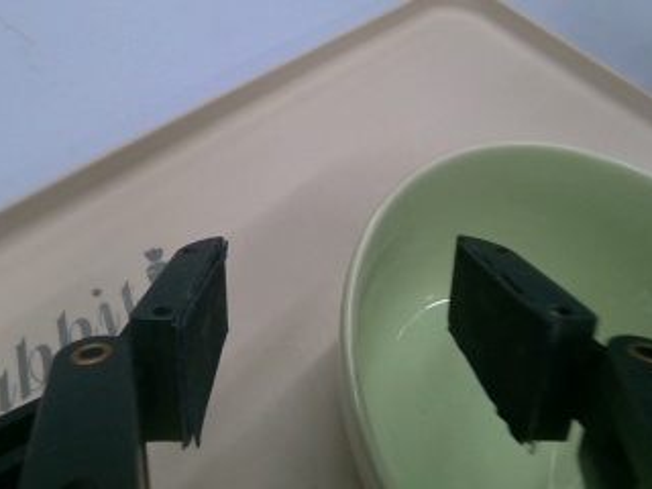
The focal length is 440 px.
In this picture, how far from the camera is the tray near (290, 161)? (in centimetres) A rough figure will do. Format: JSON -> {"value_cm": 19}
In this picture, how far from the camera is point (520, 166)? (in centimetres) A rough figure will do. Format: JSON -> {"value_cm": 13}
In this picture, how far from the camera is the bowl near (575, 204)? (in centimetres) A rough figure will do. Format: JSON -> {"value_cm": 14}
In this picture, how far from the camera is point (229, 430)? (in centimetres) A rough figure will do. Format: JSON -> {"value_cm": 13}
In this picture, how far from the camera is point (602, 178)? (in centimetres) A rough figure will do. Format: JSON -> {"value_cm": 13}
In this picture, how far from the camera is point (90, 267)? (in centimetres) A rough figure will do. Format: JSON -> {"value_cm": 15}
